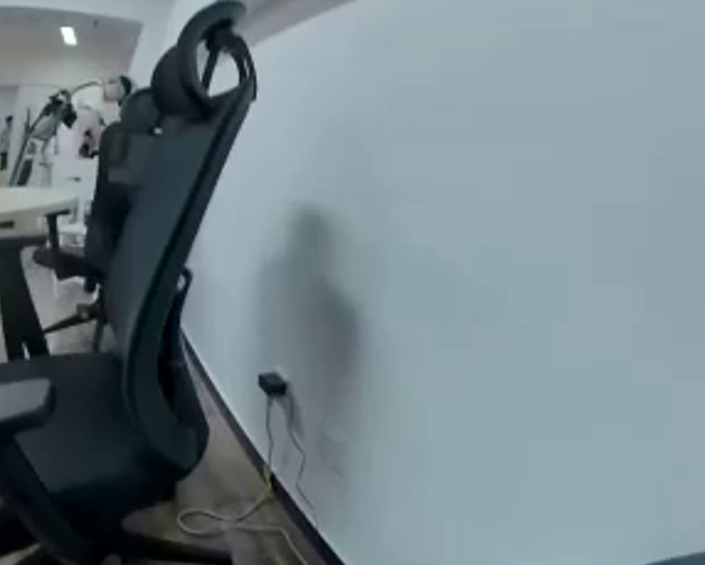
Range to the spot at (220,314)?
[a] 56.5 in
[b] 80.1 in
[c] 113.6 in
a
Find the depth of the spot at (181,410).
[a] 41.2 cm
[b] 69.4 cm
b
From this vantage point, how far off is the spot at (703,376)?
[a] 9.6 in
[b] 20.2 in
a
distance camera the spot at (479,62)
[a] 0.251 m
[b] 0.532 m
b
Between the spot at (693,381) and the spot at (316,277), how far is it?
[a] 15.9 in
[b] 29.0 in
b
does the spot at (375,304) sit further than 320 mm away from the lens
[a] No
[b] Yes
b
